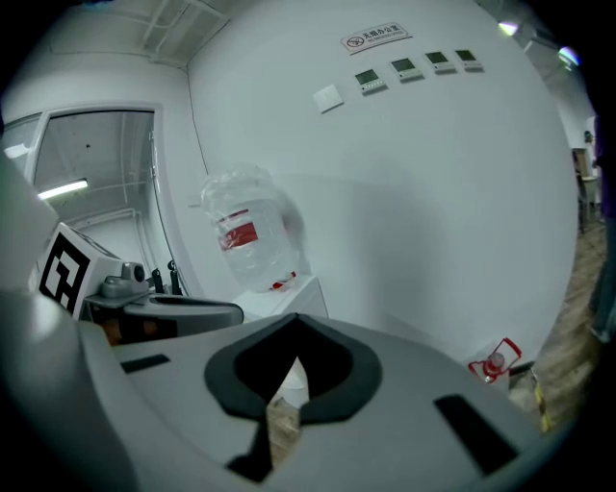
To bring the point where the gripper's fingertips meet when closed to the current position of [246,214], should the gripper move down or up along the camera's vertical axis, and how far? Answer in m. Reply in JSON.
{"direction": "up", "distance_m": 0.141}

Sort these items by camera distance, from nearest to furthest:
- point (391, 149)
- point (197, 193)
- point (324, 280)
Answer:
point (391, 149) < point (324, 280) < point (197, 193)

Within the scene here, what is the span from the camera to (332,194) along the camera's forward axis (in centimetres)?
45.9

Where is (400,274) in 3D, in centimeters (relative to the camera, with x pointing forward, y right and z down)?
(41.9, 31.3, 9.5)

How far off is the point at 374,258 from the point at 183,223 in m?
1.062

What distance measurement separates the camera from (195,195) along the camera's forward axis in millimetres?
844

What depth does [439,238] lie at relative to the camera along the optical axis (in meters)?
0.334

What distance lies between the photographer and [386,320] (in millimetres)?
487

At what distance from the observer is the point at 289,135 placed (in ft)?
1.509

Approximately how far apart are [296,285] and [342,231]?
0.822 ft

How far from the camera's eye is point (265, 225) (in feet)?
1.402

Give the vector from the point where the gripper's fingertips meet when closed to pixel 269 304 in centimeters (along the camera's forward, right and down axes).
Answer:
(32.6, -10.6, 13.3)

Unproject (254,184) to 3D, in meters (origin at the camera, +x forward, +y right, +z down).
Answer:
(0.385, -0.143, -0.172)

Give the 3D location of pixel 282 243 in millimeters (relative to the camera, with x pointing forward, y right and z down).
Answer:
(467, -72, -5)

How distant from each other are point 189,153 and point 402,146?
50.63 inches

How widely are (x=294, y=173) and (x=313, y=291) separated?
1.477 feet

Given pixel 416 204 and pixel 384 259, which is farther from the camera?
pixel 384 259

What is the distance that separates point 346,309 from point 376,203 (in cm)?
43.1

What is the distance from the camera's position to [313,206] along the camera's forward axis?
1.655 feet

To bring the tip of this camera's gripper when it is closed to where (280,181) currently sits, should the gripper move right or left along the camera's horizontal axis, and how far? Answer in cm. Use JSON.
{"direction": "left", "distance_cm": 8.8}

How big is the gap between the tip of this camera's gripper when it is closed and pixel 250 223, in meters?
0.356

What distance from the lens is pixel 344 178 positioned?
42.4 centimetres

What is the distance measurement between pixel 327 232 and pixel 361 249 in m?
0.130

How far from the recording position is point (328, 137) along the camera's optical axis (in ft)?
1.324

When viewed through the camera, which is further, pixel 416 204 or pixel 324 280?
pixel 324 280

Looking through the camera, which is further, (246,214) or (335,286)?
(335,286)

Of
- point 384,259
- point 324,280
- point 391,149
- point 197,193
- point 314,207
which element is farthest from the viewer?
point 197,193
